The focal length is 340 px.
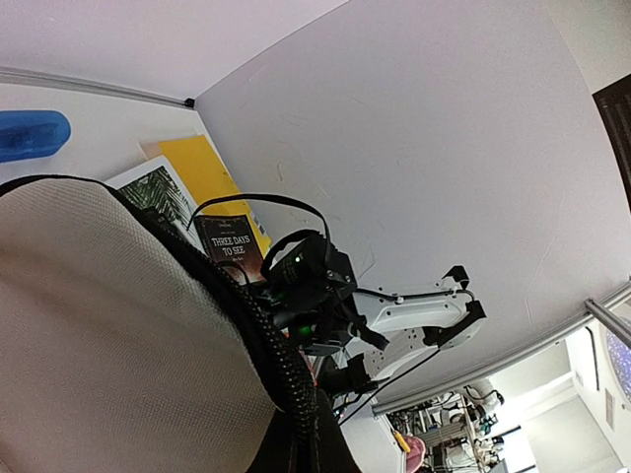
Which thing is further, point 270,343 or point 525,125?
point 525,125

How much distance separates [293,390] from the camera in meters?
0.074

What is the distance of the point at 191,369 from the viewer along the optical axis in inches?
3.72

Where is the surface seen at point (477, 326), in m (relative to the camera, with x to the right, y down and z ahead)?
(0.250, 0.141, 0.435)

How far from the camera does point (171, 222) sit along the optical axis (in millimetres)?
480

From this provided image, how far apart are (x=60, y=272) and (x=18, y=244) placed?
2.0 centimetres

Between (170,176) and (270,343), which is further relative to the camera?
(170,176)

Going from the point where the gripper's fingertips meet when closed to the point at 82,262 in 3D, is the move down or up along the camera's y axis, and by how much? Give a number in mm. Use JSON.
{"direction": "up", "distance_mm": 41}

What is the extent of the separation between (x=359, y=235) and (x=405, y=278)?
6.46 inches

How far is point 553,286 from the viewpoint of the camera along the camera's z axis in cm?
73.4

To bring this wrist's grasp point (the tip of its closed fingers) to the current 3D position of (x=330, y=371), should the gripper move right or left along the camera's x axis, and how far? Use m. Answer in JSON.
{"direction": "right", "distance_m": 0.055}

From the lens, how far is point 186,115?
2.496ft

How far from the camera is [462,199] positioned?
75.2 centimetres

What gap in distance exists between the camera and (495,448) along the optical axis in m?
2.157

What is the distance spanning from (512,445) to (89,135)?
6.279 meters

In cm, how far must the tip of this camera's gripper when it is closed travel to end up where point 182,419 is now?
4.2

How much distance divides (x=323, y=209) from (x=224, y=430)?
2.483 ft

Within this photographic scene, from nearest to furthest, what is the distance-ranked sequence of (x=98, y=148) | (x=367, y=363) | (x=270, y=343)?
(x=270, y=343) < (x=98, y=148) < (x=367, y=363)

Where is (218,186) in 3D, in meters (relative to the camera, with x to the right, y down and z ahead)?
(-0.191, -0.094, 0.705)

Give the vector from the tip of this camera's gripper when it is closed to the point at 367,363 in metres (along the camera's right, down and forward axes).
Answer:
(0.125, 0.223, 0.558)

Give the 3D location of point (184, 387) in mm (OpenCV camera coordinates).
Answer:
(-39, 50, 94)

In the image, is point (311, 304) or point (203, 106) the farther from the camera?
point (203, 106)

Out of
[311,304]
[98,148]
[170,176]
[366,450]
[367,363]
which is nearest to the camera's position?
[311,304]

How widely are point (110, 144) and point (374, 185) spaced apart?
582 millimetres

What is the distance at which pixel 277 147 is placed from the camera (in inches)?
32.55

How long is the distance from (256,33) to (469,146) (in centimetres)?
57.0

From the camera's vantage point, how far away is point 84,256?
0.304ft
